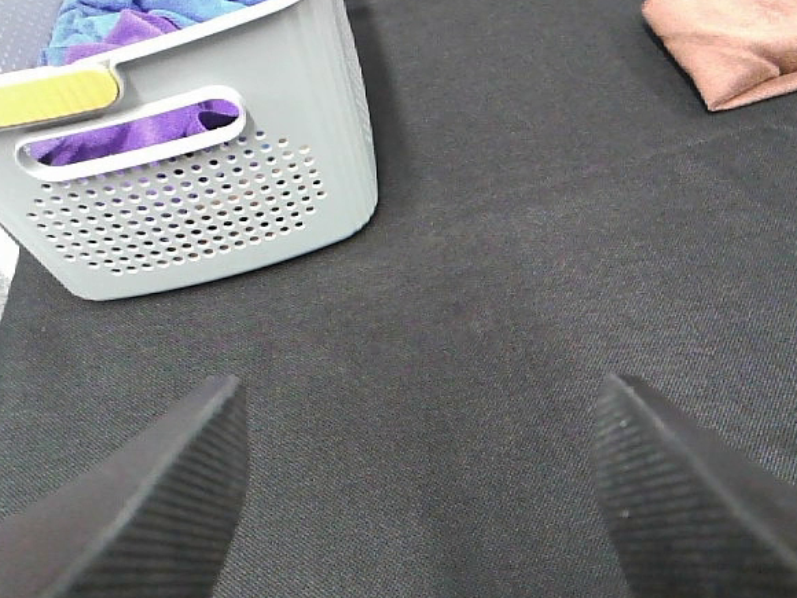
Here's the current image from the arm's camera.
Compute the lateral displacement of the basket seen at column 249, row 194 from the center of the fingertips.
left: 10.1 cm
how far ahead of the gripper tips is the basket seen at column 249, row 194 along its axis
approx. 30.6 cm
